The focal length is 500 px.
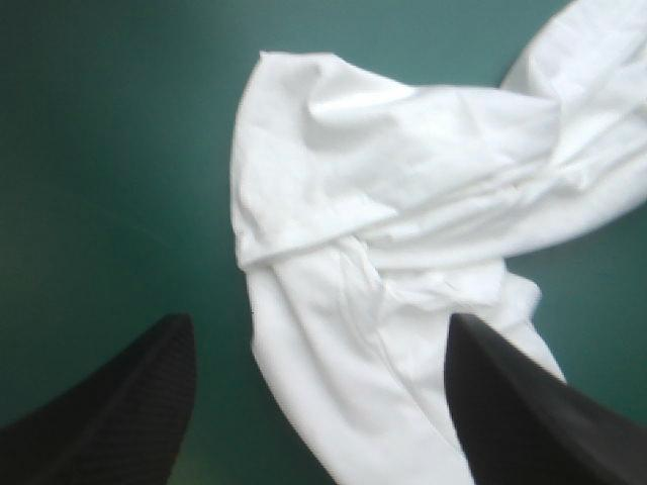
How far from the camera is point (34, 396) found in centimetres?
32.0

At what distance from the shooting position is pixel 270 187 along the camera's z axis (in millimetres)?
324

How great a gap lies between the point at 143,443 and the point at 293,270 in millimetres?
219

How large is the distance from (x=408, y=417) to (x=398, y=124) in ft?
0.583

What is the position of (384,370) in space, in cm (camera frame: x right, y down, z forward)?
(3.8, 9.0, 29.6)

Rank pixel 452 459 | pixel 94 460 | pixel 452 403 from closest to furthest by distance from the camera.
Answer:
pixel 94 460
pixel 452 403
pixel 452 459

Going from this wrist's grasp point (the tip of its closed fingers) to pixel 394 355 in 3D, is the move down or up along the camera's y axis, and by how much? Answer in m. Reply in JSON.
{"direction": "down", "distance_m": 0.051}

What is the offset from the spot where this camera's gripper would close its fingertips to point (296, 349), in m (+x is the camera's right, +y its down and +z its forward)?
(-0.015, 0.047, 0.179)

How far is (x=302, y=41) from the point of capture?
368 millimetres

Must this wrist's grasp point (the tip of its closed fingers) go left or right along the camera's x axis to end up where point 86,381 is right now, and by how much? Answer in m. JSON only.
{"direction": "left", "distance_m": 0.041}

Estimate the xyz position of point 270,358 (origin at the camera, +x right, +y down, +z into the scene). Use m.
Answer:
(-0.029, 0.084, 0.297)

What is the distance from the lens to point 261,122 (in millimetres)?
337

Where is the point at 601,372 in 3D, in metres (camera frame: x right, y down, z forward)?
(0.177, 0.097, 0.317)

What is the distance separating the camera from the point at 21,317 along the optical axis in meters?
0.329

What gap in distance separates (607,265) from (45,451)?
345 millimetres

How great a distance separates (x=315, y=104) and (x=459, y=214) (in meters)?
0.117

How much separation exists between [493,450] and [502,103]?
0.276 m

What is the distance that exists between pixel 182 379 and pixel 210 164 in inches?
10.08

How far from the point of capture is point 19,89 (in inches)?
14.44

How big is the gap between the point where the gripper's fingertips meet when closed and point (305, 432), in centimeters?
19.1

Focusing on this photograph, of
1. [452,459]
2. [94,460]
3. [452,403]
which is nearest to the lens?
[94,460]

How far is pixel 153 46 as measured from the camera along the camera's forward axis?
14.64 inches

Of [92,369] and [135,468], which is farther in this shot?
[92,369]

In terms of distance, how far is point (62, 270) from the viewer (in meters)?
0.335

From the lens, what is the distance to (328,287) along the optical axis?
0.997 ft

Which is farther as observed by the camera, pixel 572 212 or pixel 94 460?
pixel 572 212

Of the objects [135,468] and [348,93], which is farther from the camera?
[348,93]
